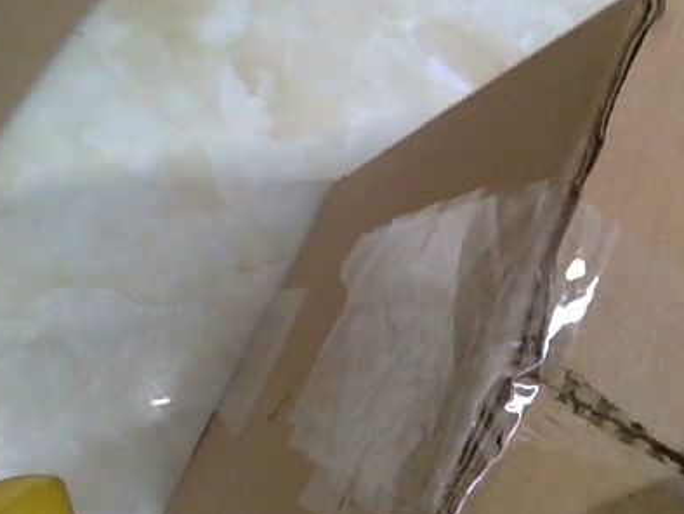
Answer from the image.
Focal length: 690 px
[request] Find the distance between the box @ (646, 243) and the camera. Answer in centimeters. Format: JSON
[reply] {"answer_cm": 9.1}
[request] From the camera, how far is the point at (117, 113)? Answer in centimeters. Format: JSON
[reply] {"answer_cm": 23.6}
[request] What's the distance from my viewpoint to the point at (124, 436)? Answer in centimeters. Format: JSON
[reply] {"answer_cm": 22.5}
[request] Let me know the depth of the point at (507, 155). Answer in centimeters. Format: JSON
[reply] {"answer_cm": 11.2}
[request] Report the point-to-point distance between the box @ (646, 243) and the point at (507, 155). Answer in centimeters. Format: JSON
[reply] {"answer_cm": 3.0}
[request] Distance of the point at (35, 297) from the lens? Answer in centimeters. Format: JSON
[reply] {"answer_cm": 22.2}
[request] Guess how far the point at (169, 141) is from the lens. Answer in centimeters. Format: JSON
[reply] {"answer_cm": 24.0}
[request] what is distance of the point at (308, 263) to the camera
Answer in centimeters. Format: JSON
[reply] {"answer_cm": 22.1}
